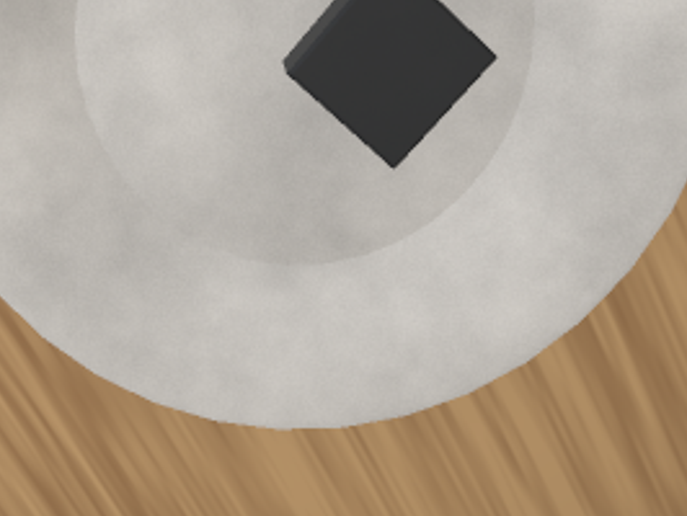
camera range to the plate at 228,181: 33 centimetres
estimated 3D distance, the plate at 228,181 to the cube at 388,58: 7 centimetres
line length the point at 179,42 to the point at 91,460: 15 centimetres
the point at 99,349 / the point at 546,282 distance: 15 centimetres
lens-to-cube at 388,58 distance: 29 centimetres
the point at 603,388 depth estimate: 37 centimetres
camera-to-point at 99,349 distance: 33 centimetres
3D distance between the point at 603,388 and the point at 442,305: 7 centimetres
